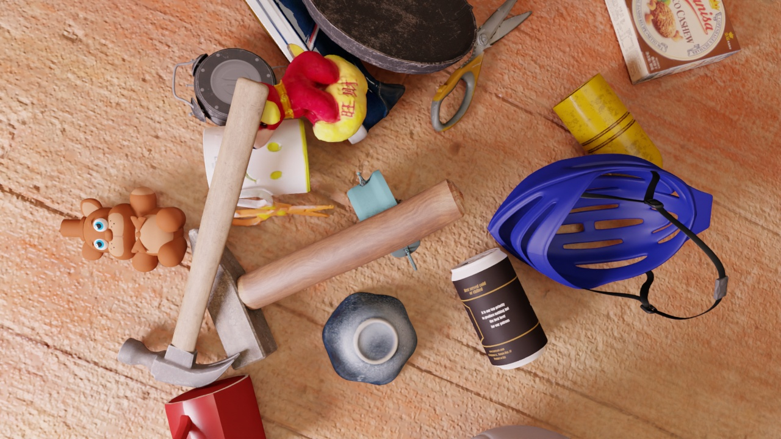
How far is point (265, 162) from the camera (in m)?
0.58
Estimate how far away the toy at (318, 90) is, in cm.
57.0
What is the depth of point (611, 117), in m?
0.67
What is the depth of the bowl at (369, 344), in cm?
63.5
